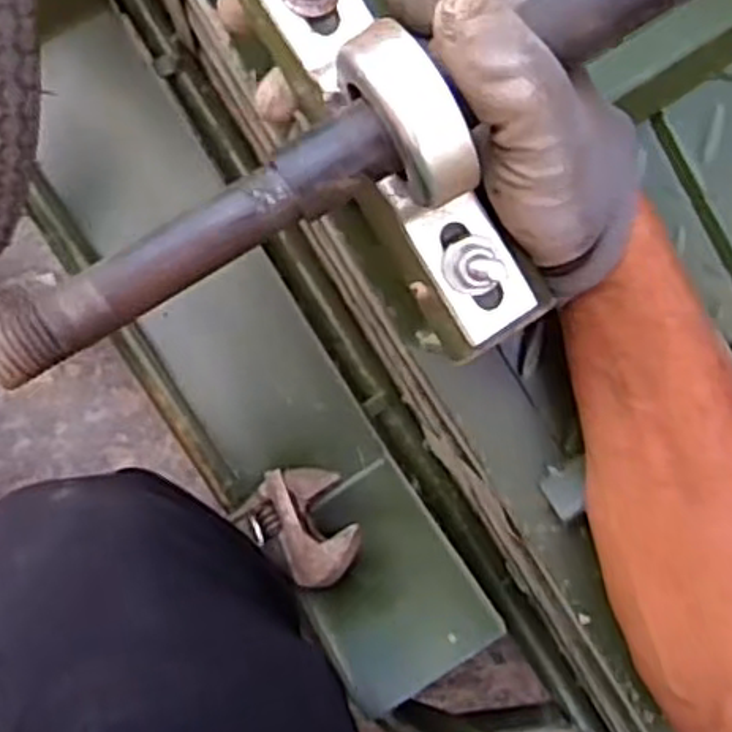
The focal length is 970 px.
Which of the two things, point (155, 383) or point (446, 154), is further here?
point (155, 383)

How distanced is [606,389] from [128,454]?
0.459 m

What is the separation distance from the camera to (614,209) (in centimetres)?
32.7

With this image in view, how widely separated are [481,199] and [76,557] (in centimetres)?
27.5

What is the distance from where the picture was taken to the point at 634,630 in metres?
0.406

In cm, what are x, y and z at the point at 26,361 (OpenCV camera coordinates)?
(-9.5, -0.1, 28.5)

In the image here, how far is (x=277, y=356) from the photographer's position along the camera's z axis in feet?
2.129

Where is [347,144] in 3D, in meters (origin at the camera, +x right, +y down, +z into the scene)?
(-0.005, -0.064, 0.282)

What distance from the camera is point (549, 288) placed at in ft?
1.145

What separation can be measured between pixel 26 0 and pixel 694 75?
0.278 m

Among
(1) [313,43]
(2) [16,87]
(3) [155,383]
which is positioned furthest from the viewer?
(3) [155,383]

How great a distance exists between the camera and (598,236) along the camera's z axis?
0.329 m

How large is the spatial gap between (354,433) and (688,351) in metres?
0.327

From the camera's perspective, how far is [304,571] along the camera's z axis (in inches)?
22.89

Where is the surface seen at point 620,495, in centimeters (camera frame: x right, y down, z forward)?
(10.4, 5.3, 38.6)

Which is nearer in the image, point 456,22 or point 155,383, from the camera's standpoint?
point 456,22

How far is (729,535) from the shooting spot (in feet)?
1.202

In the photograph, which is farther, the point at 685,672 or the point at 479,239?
the point at 685,672

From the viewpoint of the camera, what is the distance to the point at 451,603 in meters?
0.576

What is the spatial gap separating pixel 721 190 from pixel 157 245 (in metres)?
0.271

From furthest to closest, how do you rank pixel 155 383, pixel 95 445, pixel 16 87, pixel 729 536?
1. pixel 95 445
2. pixel 155 383
3. pixel 16 87
4. pixel 729 536

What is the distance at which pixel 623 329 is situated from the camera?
35.3cm

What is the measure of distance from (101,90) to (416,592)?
374 millimetres
